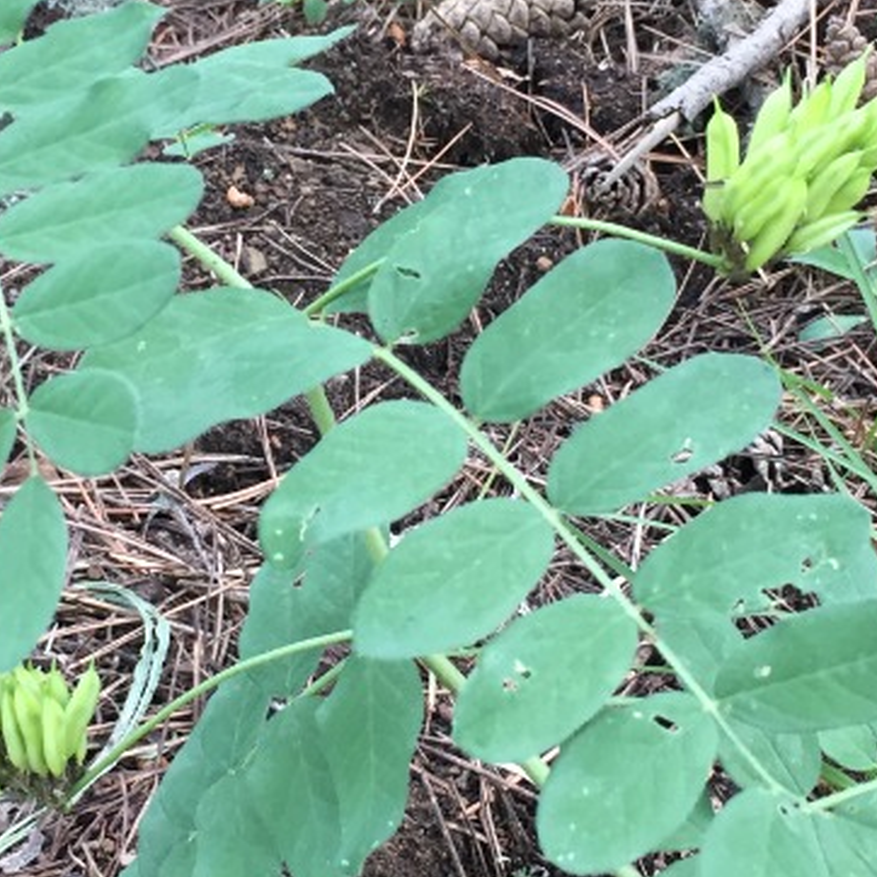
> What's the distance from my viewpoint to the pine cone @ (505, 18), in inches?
Looks like 19.2 in.
